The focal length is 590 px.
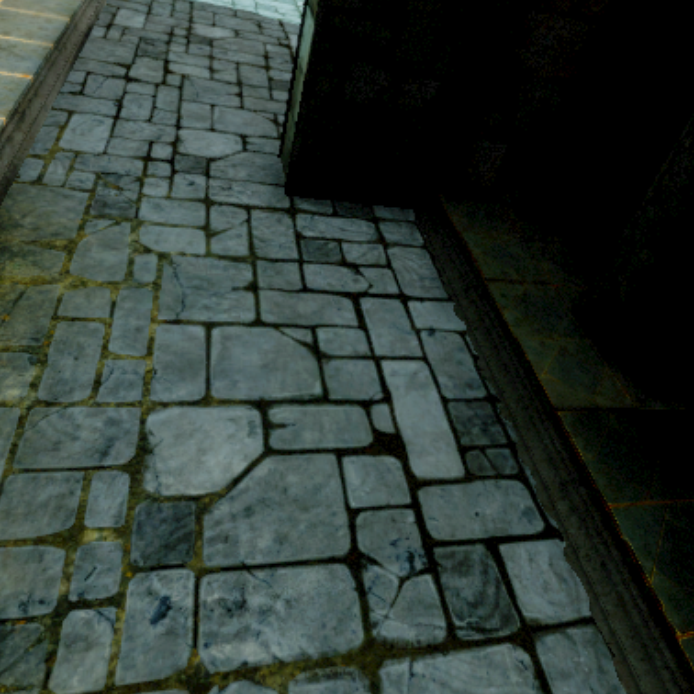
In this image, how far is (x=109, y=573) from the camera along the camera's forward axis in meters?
3.43

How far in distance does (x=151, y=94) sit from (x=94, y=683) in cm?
687

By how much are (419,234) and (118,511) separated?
168 inches

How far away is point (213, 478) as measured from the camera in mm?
3948

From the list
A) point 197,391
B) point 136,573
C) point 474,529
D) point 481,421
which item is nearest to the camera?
point 136,573

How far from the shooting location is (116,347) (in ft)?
14.8

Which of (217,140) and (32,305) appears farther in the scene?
(217,140)

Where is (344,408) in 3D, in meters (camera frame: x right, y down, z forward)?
(-0.01, 0.44, 4.56)

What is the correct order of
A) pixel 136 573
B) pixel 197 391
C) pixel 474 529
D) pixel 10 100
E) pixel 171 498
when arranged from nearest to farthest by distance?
pixel 136 573 → pixel 171 498 → pixel 474 529 → pixel 197 391 → pixel 10 100

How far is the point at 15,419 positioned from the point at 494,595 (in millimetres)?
3181

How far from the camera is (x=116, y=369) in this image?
4359 mm

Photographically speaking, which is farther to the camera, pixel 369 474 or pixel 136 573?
pixel 369 474

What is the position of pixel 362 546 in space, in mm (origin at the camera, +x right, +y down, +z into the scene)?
(108, 1196, 3820)

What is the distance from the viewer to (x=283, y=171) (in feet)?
22.6

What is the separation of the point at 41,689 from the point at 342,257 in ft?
13.2

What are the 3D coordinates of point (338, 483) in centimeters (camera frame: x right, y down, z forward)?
(-4, 88, 409)

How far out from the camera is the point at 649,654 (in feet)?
11.8

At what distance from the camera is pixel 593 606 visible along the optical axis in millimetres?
3858

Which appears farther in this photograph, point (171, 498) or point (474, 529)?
point (474, 529)

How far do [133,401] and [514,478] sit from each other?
277cm

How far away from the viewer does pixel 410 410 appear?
468 centimetres

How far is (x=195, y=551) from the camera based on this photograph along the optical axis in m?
3.60

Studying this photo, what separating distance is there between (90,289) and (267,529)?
8.18ft
